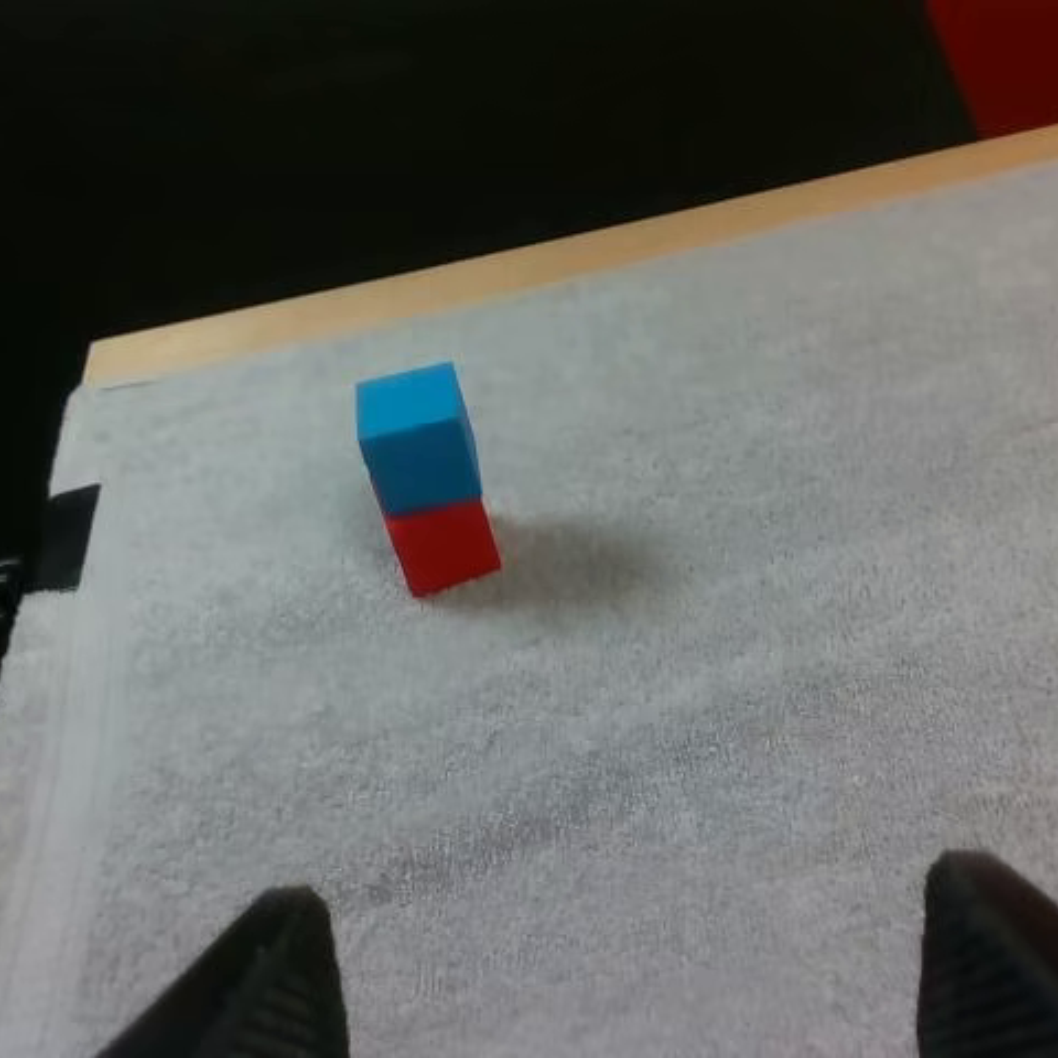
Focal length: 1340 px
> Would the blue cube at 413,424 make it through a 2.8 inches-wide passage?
Yep.
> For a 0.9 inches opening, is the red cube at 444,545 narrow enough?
Nope.
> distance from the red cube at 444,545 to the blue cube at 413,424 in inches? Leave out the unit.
2
